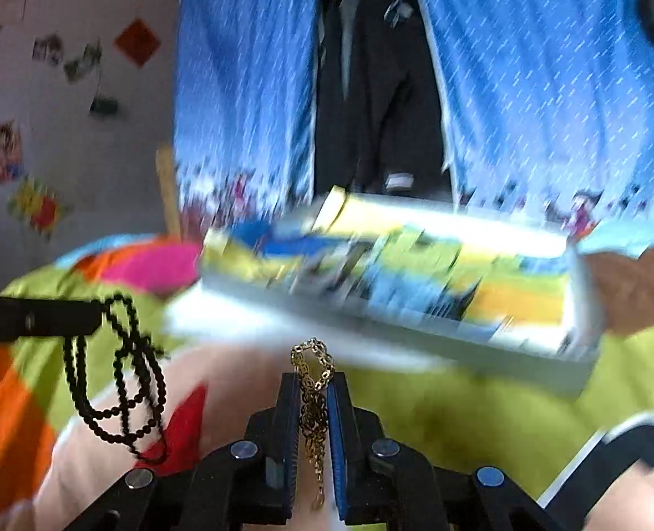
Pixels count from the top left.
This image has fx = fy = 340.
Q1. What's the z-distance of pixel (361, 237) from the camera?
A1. Maybe 0.429 metres.

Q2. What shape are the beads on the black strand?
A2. Small and round

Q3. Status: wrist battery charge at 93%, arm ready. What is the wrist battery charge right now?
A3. 93%

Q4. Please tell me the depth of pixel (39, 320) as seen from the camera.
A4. I'd say 0.108 metres.

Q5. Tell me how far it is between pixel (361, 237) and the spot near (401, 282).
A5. Around 0.196 metres, point to point.

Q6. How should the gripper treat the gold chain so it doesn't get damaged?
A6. Grip gently and avoid tugging

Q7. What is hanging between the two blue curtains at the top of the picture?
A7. It is a dark, black piece of clothing.

